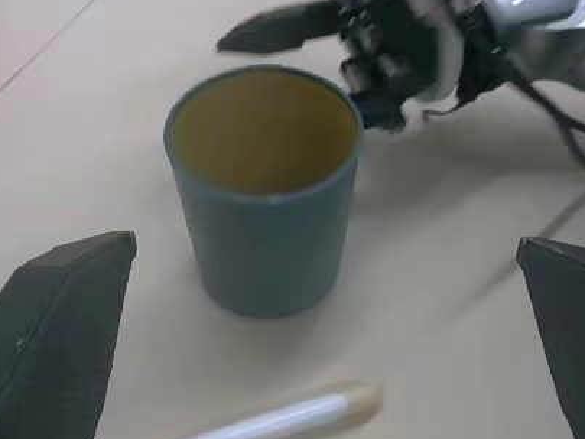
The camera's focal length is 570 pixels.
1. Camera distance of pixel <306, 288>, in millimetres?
267 millimeters
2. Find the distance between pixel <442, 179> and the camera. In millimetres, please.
334 millimeters
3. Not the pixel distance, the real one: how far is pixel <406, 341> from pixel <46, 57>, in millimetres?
311 millimeters
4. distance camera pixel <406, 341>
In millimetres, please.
270 millimeters
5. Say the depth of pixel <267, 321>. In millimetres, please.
276 millimeters
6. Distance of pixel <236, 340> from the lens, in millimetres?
269 millimeters
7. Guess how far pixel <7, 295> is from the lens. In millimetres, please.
70 millimeters
